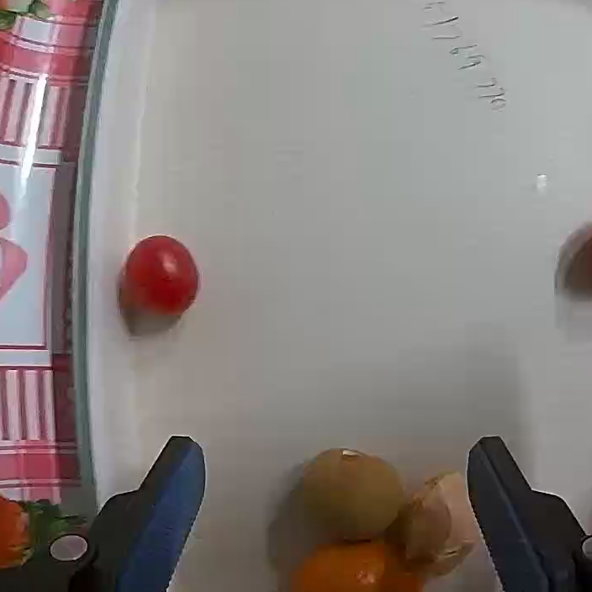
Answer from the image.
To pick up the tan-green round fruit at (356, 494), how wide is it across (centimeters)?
2.9
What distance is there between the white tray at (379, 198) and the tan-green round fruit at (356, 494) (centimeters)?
8.9
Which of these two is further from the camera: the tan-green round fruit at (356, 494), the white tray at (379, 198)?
white tray
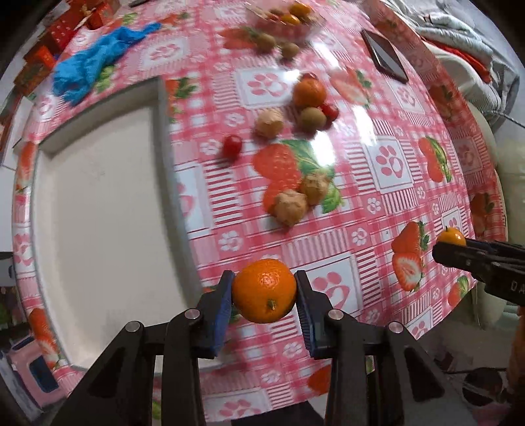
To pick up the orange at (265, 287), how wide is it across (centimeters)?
3.5
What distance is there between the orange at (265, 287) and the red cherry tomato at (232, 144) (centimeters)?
12.1
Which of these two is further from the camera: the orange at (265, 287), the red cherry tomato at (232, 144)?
red cherry tomato
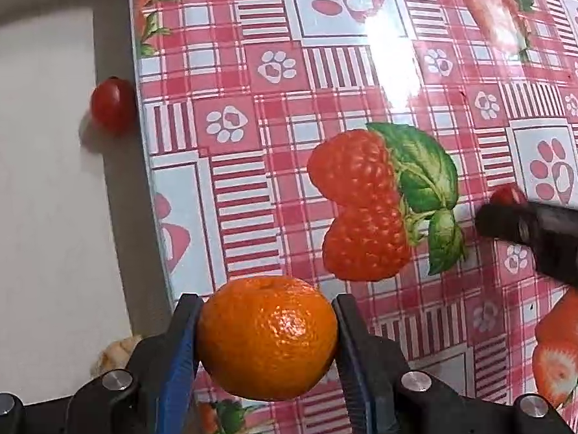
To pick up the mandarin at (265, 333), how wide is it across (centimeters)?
3.8
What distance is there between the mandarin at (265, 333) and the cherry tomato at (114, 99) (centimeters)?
12.0
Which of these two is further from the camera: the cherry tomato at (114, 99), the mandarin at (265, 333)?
cherry tomato
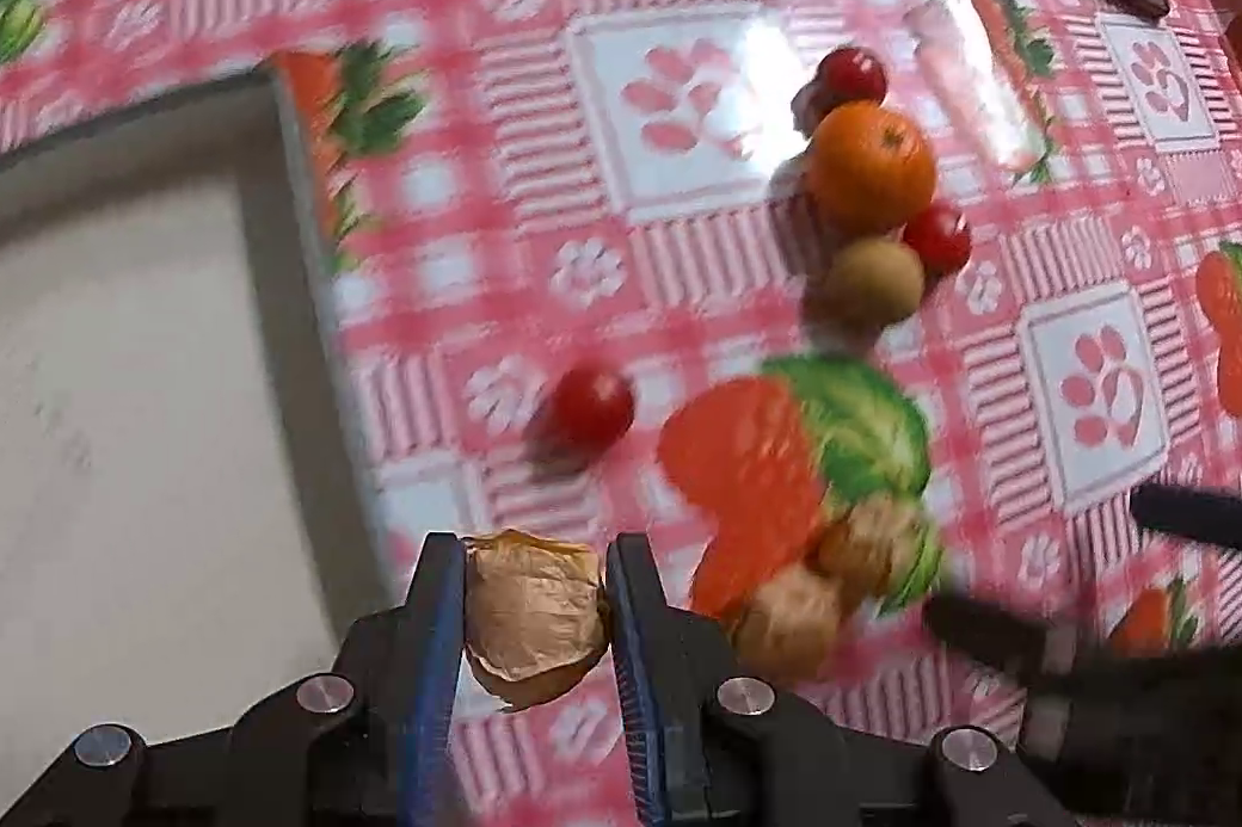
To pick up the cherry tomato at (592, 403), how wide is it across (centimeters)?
2.2
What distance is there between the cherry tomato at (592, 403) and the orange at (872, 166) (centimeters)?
10.2
